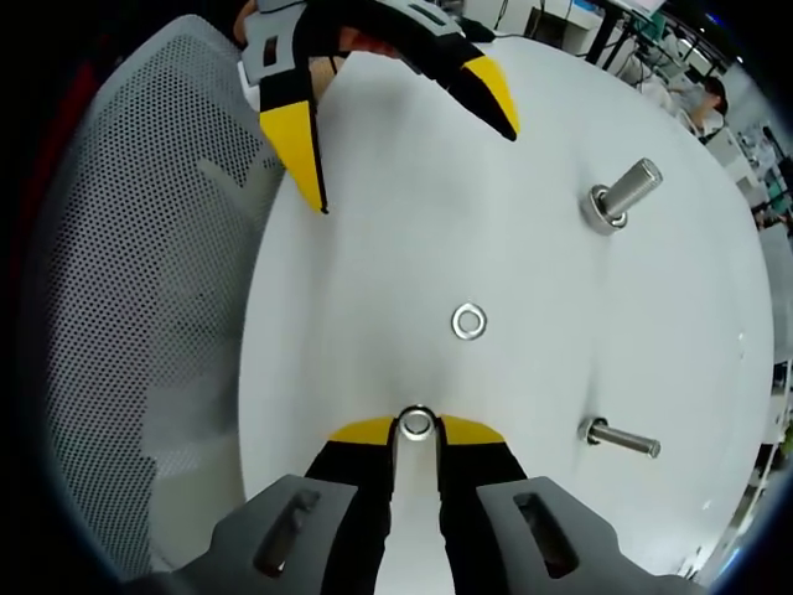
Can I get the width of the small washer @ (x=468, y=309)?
It's about 0.7 inches across.

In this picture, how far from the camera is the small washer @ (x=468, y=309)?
Roughly 5.4 inches from the viewpoint.

